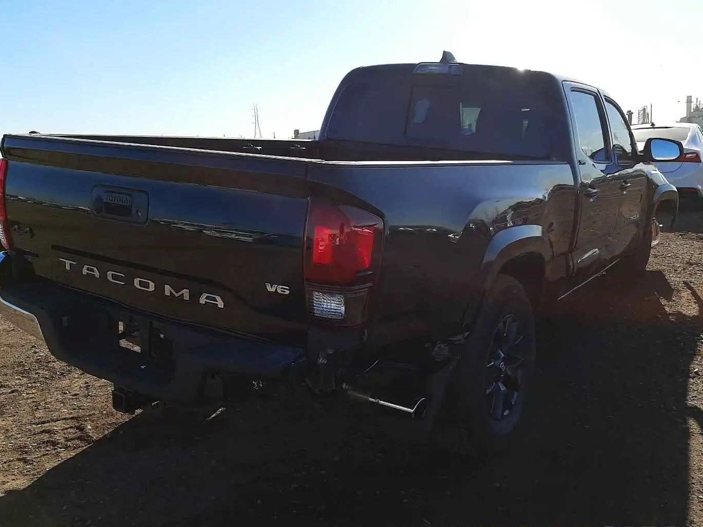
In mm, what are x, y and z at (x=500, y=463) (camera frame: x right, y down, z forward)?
(750, 1008, 3222)

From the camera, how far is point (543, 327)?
536 cm

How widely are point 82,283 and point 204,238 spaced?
0.84m

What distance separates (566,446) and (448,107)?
7.26 ft

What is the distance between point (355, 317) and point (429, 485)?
1.23 metres

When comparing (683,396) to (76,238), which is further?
(683,396)

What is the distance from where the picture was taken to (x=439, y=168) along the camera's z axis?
8.56 feet

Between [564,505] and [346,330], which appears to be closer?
[346,330]

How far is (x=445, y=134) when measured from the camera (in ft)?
13.7

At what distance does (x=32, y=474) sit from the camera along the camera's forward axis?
3114mm

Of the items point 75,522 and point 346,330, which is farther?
point 75,522

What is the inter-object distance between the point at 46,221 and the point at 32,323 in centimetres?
47

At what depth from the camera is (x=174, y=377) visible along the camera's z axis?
2.41 meters

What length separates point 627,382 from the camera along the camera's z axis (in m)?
4.20

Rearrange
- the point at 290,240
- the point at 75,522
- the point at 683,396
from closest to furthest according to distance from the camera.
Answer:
the point at 290,240
the point at 75,522
the point at 683,396

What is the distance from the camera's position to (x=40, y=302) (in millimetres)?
2866

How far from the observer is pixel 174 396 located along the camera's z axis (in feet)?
7.93

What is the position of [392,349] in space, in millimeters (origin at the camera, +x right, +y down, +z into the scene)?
(155, 327, 2451)

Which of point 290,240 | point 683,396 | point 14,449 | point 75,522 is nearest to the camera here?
point 290,240

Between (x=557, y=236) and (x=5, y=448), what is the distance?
10.4 ft

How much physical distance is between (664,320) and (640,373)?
4.29ft

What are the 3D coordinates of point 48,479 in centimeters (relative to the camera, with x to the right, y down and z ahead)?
(-142, 102, 306)

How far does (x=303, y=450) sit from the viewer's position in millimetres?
3345
